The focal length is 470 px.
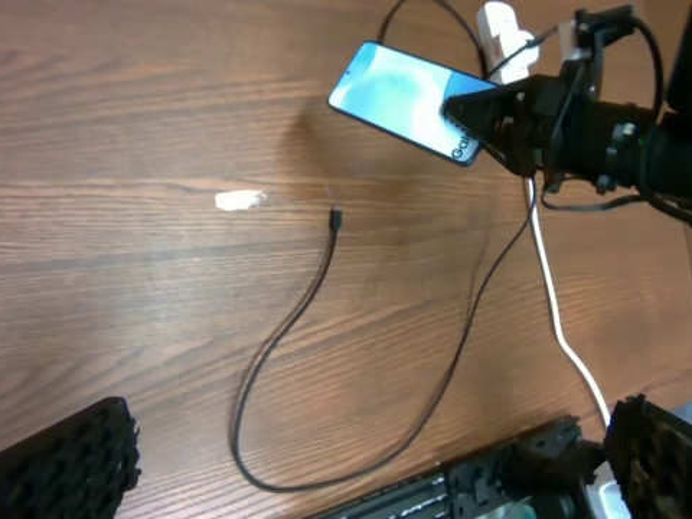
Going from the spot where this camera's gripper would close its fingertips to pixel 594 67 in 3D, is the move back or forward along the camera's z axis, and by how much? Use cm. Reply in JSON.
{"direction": "forward", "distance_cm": 25.4}

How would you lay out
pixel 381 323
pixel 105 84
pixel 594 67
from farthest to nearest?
pixel 381 323
pixel 105 84
pixel 594 67

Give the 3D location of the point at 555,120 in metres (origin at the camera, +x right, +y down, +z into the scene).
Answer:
(0.145, -0.096, 0.316)

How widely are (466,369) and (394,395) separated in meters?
0.114

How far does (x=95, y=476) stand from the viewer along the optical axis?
87 mm

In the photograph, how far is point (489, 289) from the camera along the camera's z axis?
2.110 ft

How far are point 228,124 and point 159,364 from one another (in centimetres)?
25.6

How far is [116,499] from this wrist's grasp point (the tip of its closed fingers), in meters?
0.050

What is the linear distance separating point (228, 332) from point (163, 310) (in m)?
0.066

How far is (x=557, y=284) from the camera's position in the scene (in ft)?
2.314

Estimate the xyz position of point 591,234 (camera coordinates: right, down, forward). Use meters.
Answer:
(0.406, -0.042, 0.755)

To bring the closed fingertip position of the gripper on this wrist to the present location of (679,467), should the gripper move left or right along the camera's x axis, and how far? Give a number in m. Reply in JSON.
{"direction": "right", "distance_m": 0.048}

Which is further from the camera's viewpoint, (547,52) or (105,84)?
(547,52)

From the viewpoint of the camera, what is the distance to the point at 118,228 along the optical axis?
451 mm

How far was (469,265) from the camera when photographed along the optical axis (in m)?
0.632

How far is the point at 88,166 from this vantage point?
1.460ft

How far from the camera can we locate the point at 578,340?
713 mm

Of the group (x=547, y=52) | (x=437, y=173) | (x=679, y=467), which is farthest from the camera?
(x=547, y=52)

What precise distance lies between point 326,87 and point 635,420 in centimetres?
54.4

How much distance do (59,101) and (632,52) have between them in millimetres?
948

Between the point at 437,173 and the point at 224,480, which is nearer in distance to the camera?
the point at 224,480

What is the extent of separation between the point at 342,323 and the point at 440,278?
15.2 cm

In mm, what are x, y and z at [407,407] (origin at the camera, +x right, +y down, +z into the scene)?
(75, 179, 566)

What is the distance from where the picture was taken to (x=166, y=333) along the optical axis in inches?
18.07

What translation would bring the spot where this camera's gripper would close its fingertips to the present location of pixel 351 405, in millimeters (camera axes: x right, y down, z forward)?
(3, 133, 439)

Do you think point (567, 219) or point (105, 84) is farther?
point (567, 219)

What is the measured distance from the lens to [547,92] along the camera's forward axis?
32.6cm
